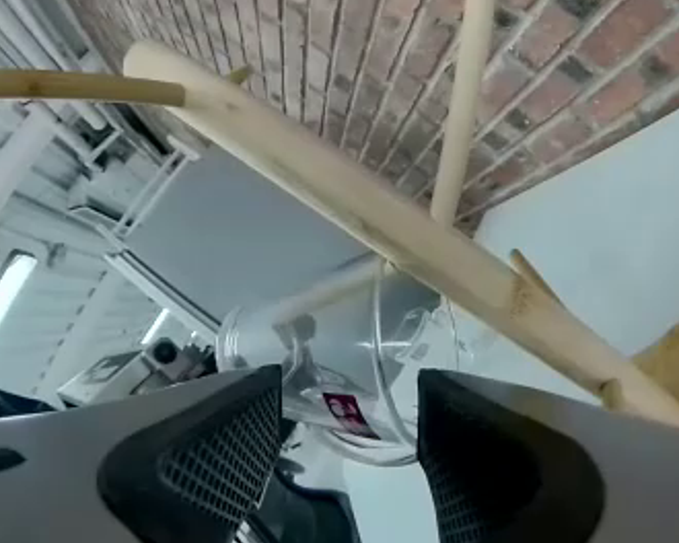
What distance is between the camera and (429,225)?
90mm

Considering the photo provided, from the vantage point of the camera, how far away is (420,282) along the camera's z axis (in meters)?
0.112

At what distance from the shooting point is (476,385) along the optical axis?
9.6cm

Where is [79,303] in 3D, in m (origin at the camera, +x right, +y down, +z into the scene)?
(-2.802, 0.444, 2.857)

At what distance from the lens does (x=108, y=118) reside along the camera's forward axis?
143.0 cm

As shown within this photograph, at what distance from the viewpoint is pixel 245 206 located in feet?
2.950

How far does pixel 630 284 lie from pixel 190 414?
351 millimetres

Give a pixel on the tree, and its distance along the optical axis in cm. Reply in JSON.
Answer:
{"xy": [389, 200], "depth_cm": 8.9}

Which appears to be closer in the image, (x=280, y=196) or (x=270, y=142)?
(x=270, y=142)

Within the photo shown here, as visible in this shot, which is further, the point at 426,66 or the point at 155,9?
the point at 155,9

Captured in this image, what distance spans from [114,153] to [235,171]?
156.3cm

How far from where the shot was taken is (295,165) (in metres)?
0.087

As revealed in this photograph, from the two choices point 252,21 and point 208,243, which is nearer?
point 252,21

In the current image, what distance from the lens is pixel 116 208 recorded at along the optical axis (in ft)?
7.115

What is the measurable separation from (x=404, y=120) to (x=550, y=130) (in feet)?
0.868

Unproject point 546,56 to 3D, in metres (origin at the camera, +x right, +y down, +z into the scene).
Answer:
(0.252, -0.249, 0.275)

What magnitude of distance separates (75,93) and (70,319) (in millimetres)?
4047

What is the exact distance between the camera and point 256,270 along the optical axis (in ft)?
2.891

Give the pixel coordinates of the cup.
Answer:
(352, 354)
